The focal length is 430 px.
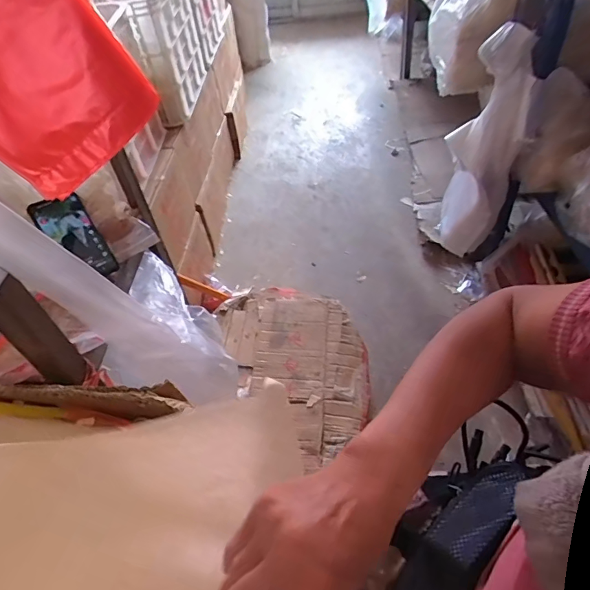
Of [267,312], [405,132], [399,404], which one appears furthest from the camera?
[405,132]

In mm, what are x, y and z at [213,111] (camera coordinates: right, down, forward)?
(-295, -666, 1567)

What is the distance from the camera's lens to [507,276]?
111.8cm

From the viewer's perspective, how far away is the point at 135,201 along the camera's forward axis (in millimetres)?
768

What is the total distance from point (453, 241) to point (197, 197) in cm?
75.9

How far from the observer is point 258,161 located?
6.157 ft

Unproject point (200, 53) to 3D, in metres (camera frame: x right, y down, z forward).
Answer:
(-0.311, -0.795, 1.424)

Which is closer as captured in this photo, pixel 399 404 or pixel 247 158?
pixel 399 404

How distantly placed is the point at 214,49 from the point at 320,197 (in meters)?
0.669

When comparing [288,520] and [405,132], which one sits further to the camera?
[405,132]

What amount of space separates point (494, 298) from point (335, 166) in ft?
4.966

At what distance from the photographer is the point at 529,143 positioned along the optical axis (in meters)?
0.856

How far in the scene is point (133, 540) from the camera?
0.343 meters

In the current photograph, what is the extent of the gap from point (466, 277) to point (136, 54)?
1.085 m

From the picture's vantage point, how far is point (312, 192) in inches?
63.87

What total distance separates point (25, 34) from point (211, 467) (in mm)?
327

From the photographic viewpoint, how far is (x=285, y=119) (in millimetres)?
2083

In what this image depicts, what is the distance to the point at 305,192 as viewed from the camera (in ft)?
5.325

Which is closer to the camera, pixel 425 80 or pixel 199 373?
pixel 199 373

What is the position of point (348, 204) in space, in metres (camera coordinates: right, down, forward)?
(0.198, -0.337, 1.612)

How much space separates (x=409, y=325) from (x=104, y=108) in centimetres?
102.6

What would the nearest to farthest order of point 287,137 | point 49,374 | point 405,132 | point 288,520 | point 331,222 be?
point 288,520 < point 49,374 < point 331,222 < point 405,132 < point 287,137

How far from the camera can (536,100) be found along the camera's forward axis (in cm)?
86.5
